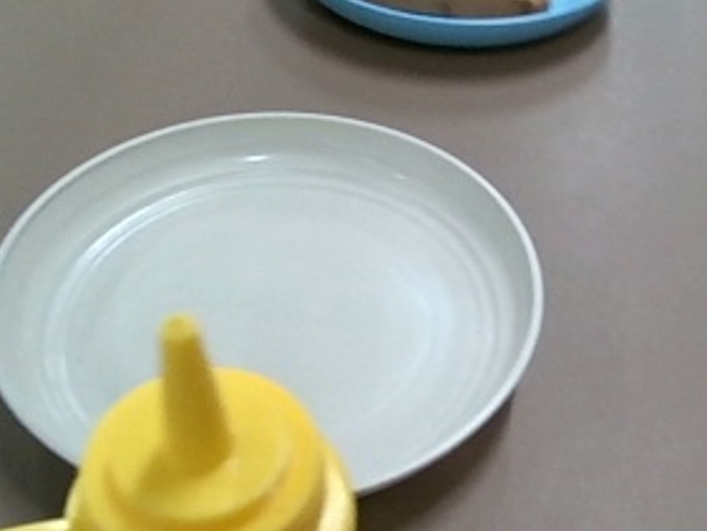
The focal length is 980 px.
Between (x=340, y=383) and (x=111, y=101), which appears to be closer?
(x=340, y=383)

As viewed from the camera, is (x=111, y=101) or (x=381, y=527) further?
(x=111, y=101)

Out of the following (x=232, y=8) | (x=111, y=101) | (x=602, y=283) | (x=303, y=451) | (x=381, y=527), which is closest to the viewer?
(x=303, y=451)

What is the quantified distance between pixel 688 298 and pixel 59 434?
244 mm

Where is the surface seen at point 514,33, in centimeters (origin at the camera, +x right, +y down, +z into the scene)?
(8.3, -11.7, 50.0)

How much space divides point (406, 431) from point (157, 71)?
10.12 inches

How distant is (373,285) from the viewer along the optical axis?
1.265ft

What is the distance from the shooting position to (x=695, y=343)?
370 millimetres

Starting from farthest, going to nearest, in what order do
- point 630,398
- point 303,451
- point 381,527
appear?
1. point 630,398
2. point 381,527
3. point 303,451

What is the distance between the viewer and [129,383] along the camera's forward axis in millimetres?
351

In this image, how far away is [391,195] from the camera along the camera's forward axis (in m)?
0.41

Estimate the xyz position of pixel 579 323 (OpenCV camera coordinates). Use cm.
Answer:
(9.0, 2.3, 37.8)

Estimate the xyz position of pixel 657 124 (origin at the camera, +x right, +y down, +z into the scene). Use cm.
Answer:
(15.0, -7.0, 47.4)

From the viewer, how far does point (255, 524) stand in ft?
0.48

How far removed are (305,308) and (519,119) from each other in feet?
0.54

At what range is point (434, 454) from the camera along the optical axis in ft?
0.99

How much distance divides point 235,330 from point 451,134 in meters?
0.16

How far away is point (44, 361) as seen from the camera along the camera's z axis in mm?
349

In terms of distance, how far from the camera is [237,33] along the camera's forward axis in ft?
1.74

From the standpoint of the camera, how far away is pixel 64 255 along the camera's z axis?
38.6 centimetres

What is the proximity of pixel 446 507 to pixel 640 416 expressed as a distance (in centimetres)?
8.2

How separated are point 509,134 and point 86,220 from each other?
0.20 meters

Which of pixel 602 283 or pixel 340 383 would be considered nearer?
pixel 340 383
